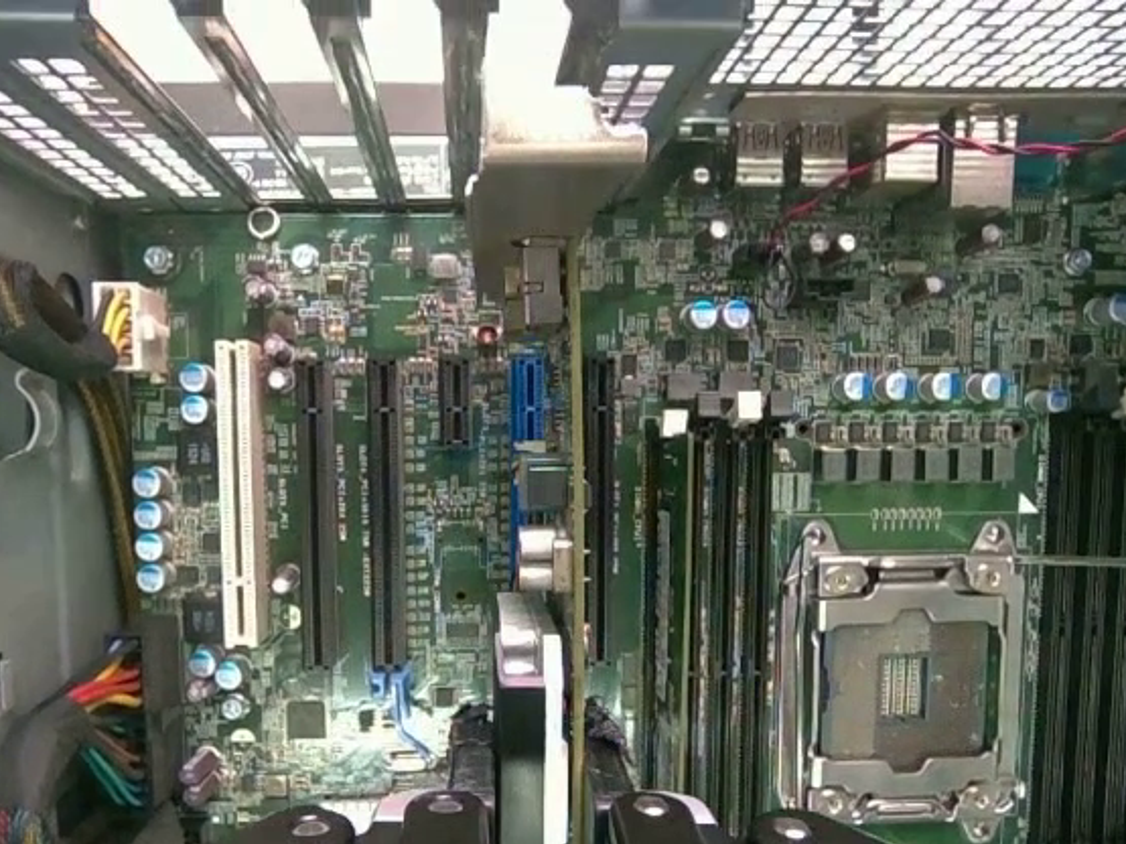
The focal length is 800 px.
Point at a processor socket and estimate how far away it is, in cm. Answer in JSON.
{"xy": [897, 678], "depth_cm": 24.3}
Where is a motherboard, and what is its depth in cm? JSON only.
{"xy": [834, 396], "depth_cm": 23.7}
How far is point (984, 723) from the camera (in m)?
0.245
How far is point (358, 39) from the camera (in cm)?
13.1
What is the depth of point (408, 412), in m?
0.234
